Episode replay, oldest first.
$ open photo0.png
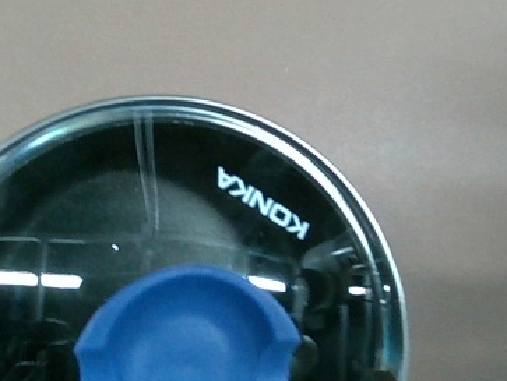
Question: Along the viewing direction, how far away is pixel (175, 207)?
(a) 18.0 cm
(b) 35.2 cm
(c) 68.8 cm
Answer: (a) 18.0 cm

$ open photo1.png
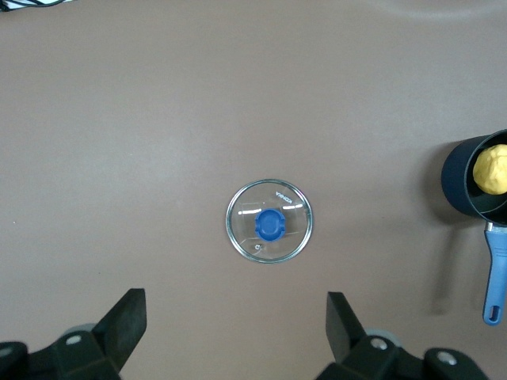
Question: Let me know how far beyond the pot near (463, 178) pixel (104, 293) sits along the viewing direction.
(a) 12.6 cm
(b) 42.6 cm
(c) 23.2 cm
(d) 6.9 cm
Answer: (a) 12.6 cm

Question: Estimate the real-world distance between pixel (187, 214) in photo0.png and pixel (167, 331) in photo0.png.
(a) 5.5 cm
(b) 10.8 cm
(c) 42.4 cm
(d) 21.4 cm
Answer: (a) 5.5 cm

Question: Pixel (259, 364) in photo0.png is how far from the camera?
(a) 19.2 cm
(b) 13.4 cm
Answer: (b) 13.4 cm

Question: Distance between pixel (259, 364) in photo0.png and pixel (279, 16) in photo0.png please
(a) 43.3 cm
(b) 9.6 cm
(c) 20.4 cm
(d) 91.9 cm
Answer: (c) 20.4 cm

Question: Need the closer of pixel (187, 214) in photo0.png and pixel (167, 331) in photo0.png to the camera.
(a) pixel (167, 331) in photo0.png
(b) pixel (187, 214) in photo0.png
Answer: (a) pixel (167, 331) in photo0.png

